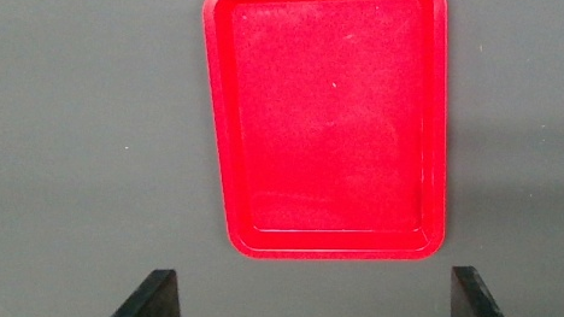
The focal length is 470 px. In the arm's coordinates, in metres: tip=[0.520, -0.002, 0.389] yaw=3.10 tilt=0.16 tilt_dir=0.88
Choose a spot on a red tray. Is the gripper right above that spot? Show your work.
Red tray: at (327, 68)
Spot straight below the gripper: (369, 103)
Offset right in the image ≈ -0.049 m
Offset up in the image ≈ 0.042 m
Image right, in the arm's axes = (cos(yaw), sin(yaw)) = (cos(3.10), sin(3.10)) = (-0.999, 0.042)
Image up, in the arm's axes = (-sin(yaw), cos(yaw)) = (-0.042, -0.999)
Move = offset right · image right + offset up · image up = -0.049 · (-0.999, 0.042) + 0.042 · (-0.042, -0.999) = (0.047, -0.044) m
New position = tip + move = (0.520, -0.002) + (0.047, -0.044) = (0.567, -0.046) m
Length of the move = √(0.047² + (-0.044)²) = 0.064 m
Lined up (within 0.02 m)? 0.064 ≥ 0.02, so no
